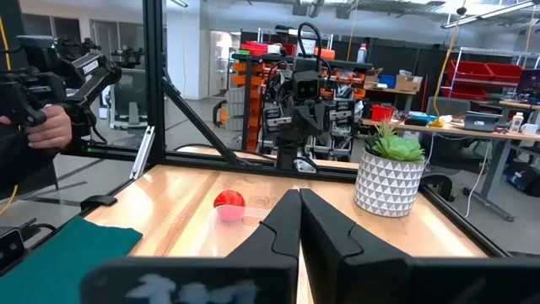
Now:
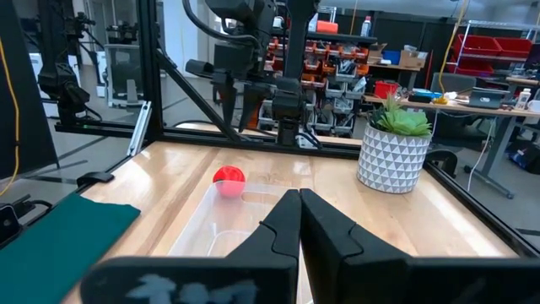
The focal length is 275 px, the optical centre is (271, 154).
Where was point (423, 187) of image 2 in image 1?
[419, 210]
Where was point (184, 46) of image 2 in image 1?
[186, 69]
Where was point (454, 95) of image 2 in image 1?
[449, 118]
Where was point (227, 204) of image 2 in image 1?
[227, 229]
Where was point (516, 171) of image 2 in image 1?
[515, 194]
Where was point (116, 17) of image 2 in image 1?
[120, 42]
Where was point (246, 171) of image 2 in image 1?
[246, 195]
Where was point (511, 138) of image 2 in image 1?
[508, 161]
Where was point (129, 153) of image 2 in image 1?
[132, 176]
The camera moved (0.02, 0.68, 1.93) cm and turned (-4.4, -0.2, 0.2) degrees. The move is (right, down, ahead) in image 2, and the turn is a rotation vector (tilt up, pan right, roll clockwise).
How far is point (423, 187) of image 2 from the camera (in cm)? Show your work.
Match in image 1: (419, 210)
Lens distortion: small
Corrected for the turn = (419, 210) rotated by (4.4, 0.2, -0.2) degrees = (419, 188)
Shift in x = 419 - 423 = -4 px, too small to triangulate
Estimated depth ~ 61.7 cm
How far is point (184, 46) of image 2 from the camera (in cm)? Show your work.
Match in image 1: (186, 69)
Lens distortion: small
Corrected for the turn = (186, 69) rotated by (4.4, 0.2, -0.2) degrees = (184, 46)
Shift in x = 184 - 184 = 0 px, too small to triangulate
Estimated depth ~ 487.3 cm
